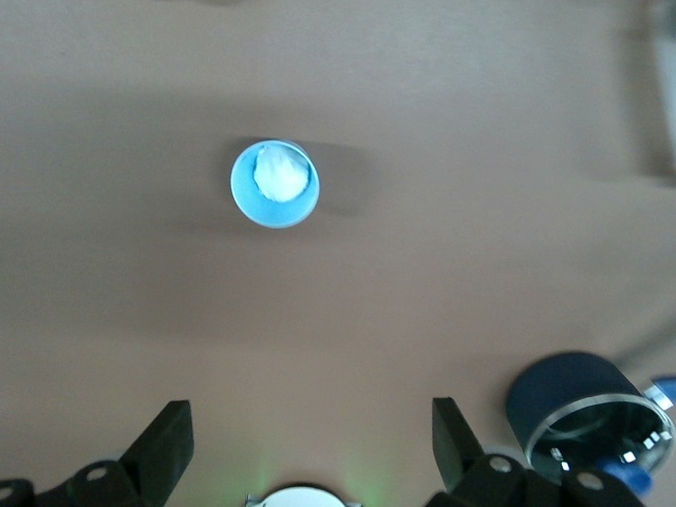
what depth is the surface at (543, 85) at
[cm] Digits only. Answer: 40
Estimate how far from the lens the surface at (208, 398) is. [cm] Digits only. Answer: 57
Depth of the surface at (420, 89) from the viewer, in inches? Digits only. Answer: 16
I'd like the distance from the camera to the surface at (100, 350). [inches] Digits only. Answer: 21
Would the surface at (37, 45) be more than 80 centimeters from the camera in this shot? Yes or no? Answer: no
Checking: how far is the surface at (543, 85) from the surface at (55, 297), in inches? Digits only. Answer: 24
